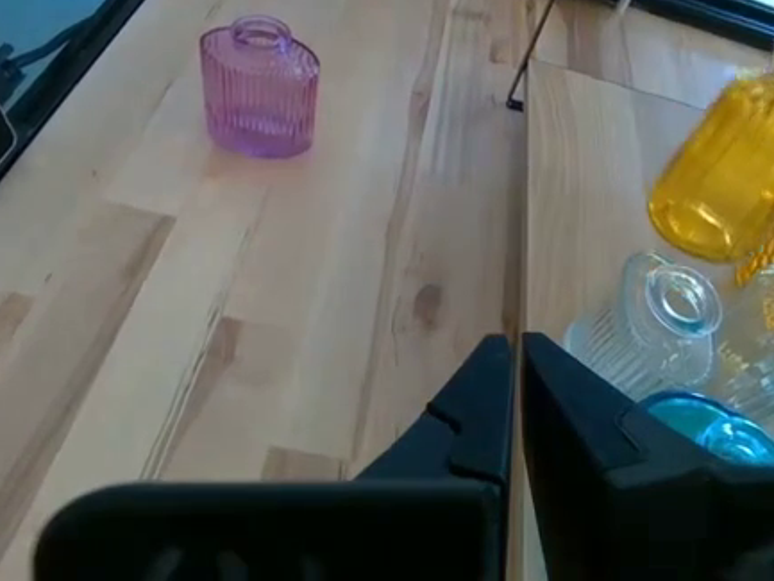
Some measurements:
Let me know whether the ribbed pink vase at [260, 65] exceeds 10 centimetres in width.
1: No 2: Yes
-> 1: No
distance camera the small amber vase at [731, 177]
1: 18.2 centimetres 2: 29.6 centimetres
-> 2: 29.6 centimetres
